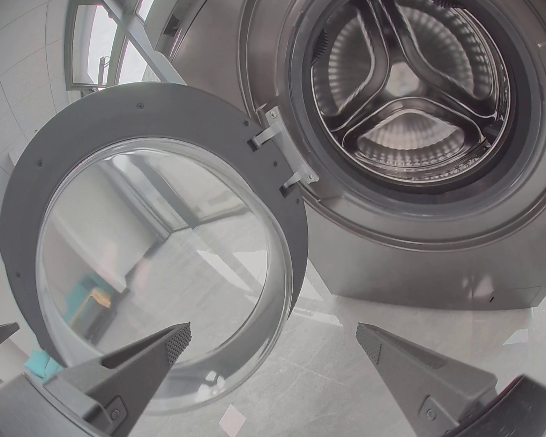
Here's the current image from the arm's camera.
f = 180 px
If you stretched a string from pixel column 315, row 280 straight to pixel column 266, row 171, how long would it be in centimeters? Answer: ~51.2cm
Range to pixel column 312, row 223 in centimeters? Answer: ~35.8cm
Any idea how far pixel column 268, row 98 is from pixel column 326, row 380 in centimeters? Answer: ~59.8cm
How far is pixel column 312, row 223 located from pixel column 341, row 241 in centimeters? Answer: ~7.0cm
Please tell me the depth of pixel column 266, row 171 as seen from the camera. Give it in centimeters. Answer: ~24.6cm
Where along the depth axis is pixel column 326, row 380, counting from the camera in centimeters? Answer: ~34.1cm
